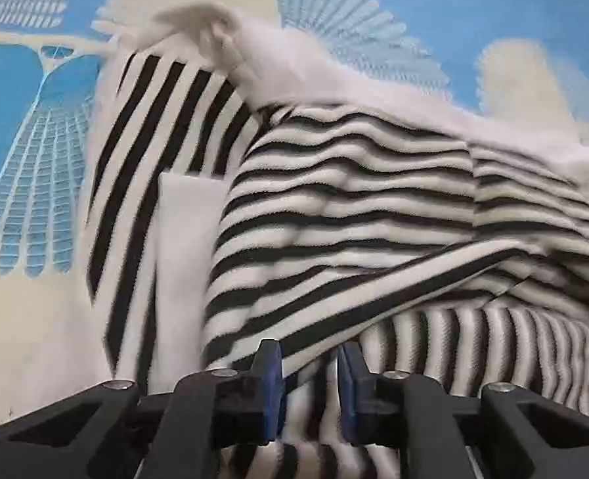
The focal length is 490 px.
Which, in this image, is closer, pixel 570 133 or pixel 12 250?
pixel 12 250

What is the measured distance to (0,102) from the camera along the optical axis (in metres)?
0.225

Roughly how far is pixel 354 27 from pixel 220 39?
0.450 feet

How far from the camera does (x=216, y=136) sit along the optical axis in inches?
9.43

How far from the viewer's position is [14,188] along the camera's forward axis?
21.0 centimetres

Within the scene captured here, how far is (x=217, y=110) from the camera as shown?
24.6 cm

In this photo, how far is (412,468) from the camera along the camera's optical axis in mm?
66

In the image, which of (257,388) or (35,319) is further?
(35,319)

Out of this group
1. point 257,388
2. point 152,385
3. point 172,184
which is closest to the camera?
point 257,388

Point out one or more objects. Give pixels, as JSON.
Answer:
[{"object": "black-and-white striped knit garment", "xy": [392, 217]}]

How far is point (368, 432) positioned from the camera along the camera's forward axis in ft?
0.325

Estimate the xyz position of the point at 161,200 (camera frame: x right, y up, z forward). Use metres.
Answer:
(-0.060, 0.018, 0.216)

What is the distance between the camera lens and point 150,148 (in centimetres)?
22.6

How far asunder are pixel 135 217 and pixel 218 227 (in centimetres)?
3.8

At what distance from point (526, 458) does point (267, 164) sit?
0.184 metres

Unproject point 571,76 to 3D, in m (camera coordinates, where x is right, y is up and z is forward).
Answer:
(0.294, 0.174, 0.437)

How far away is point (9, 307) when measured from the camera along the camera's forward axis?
18.6cm

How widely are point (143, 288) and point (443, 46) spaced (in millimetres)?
320
